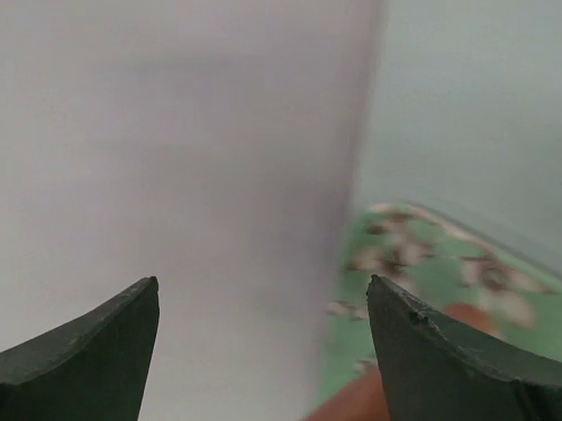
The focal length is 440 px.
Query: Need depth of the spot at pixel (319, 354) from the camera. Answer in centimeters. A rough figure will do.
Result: Close to 29 centimeters.
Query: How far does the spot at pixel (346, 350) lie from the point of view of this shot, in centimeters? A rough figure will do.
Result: It's about 27 centimeters away.
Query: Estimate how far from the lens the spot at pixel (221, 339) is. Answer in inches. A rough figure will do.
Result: I'd say 11 inches.
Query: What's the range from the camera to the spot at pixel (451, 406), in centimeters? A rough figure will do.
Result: Maybe 8 centimeters.
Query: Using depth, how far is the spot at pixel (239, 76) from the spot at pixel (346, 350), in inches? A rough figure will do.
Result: Just about 7 inches.
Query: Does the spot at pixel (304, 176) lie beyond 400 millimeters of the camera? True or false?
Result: False.
